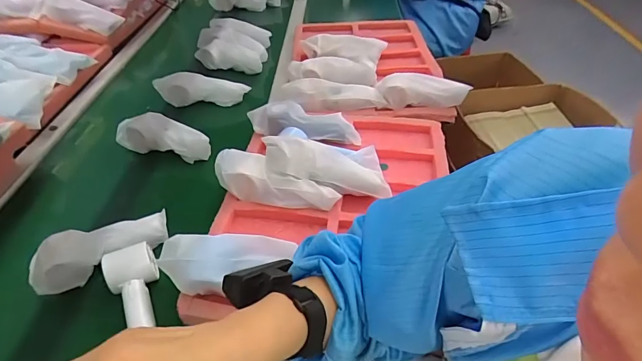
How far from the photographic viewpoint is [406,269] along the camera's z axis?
1.004ft

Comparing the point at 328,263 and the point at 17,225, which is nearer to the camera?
the point at 328,263

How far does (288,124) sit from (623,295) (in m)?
0.612

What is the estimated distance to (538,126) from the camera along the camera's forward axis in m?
1.238

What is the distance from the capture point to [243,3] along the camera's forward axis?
48.35 inches

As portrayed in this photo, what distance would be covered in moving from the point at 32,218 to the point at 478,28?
152.7cm

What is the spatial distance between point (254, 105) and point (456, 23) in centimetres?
97.8

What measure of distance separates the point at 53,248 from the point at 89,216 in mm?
260

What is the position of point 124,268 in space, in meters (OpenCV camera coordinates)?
(-0.247, 0.111, 0.474)

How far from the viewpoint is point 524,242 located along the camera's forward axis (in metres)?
0.209

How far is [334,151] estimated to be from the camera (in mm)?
571

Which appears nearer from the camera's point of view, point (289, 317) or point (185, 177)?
point (289, 317)

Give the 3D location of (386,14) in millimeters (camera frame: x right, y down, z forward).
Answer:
(246, -624, 1476)

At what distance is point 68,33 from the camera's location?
3.216ft

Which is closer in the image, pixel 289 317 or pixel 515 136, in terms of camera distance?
pixel 289 317

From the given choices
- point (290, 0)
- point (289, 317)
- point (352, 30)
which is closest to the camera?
point (289, 317)

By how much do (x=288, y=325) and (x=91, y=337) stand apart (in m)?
0.333

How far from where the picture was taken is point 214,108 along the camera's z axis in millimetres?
839

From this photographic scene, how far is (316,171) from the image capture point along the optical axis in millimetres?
553

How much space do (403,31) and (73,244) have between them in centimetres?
88.7

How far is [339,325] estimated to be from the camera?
1.075 feet

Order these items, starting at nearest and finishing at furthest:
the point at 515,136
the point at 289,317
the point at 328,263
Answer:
1. the point at 289,317
2. the point at 328,263
3. the point at 515,136

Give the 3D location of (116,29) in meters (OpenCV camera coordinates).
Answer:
(-0.525, -0.386, 0.979)
